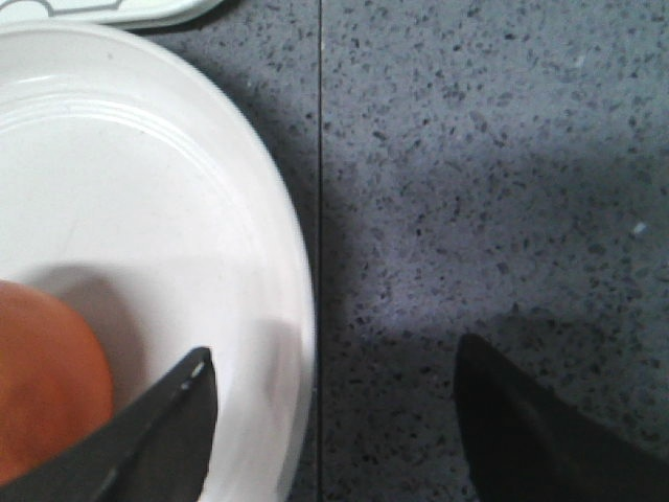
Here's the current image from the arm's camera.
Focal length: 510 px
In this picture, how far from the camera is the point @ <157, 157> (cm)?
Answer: Maybe 16.6 cm.
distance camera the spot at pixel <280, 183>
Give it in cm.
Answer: The depth is 13.2 cm.
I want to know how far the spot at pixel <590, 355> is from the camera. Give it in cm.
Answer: Roughly 13.4 cm.
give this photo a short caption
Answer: white dish on a speckled grey surface
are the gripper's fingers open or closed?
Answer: they're open, with a gap between them.
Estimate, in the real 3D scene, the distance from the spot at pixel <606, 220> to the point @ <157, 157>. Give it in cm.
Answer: Roughly 13.5 cm.
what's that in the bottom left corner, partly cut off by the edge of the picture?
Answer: it's a rounded orange-red object, though it's not clear exactly what.
